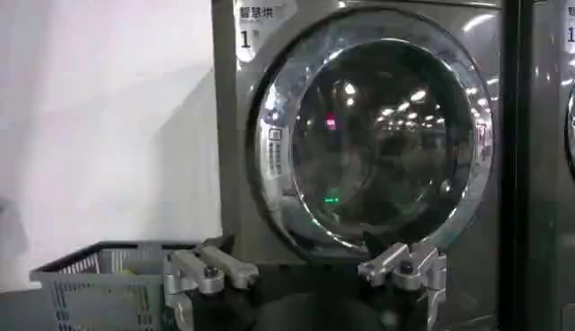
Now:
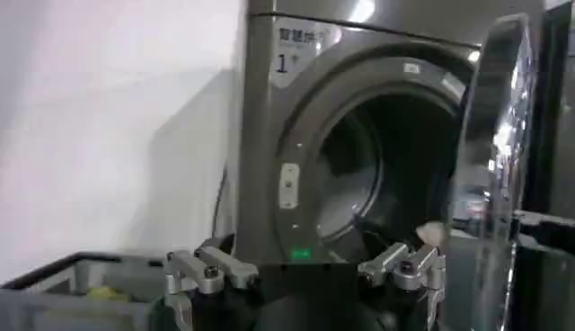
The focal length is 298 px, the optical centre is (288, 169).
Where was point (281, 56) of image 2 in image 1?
[244, 32]
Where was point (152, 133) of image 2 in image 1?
[156, 128]
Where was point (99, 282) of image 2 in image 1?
[120, 266]
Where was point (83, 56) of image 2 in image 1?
[87, 63]
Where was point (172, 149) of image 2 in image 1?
[177, 142]
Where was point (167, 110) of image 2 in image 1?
[168, 105]
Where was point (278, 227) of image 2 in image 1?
[255, 187]
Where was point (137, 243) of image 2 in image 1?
[152, 231]
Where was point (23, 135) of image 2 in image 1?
[44, 141]
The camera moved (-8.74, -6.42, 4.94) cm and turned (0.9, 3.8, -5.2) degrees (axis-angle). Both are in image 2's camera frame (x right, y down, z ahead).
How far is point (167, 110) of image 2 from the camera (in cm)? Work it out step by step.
Same point in image 1: (168, 105)
Lens distortion: small
With the camera's turn undone = (168, 105) rotated by (-0.9, -3.8, 5.2) degrees = (151, 96)
Disparity in x = 151 - 167 = -16 px
Pixels from centre = 151 - 288 = -137 px
Depth = (focal length * move right - pixels from centre * move ahead) / disparity = (298 * (-8.74) - (-137) * 4.94) / (-16) = (-2604.52 - (-676.78)) / (-16) = -1927.74 / (-16) = 120.5 cm
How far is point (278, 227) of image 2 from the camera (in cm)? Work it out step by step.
Same point in image 1: (255, 187)
Lens distortion: small
With the camera's turn undone = (255, 187) rotated by (-0.9, -3.8, 5.2) degrees = (233, 188)
Disparity in x = 233 - 278 = -45 px
Pixels from centre = 233 - 288 = -55 px
Depth = (focal length * move right - pixels from centre * move ahead) / disparity = (298 * (-8.74) - (-55) * 4.94) / (-45) = (-2604.52 - (-271.7)) / (-45) = -2332.82 / (-45) = 51.8 cm
